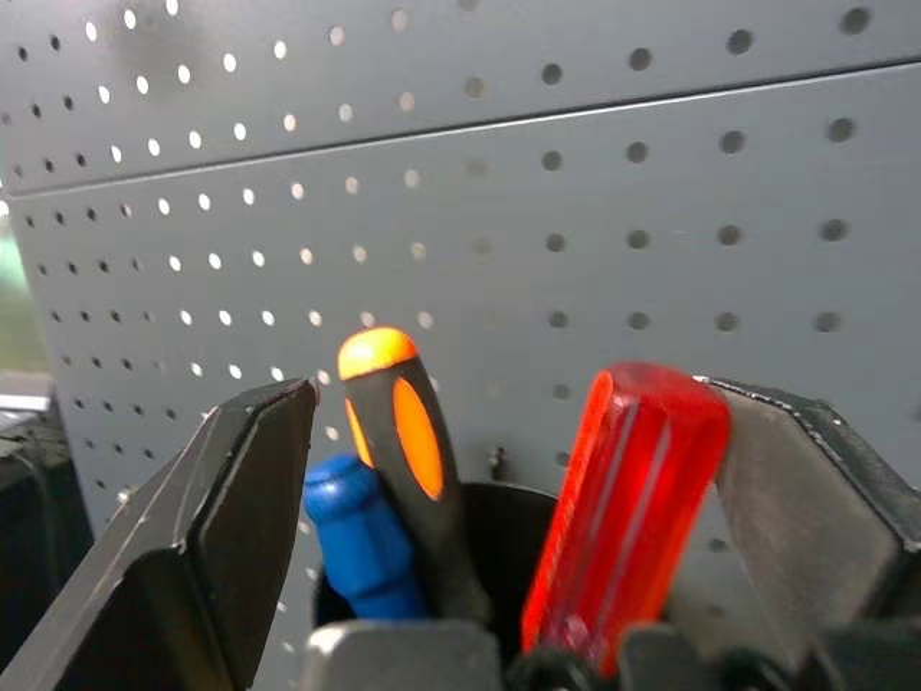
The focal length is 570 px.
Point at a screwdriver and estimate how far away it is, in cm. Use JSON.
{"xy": [622, 495], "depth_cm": 9.4}
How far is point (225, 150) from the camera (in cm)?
22.0
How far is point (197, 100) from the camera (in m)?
0.219
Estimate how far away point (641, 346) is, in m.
0.170
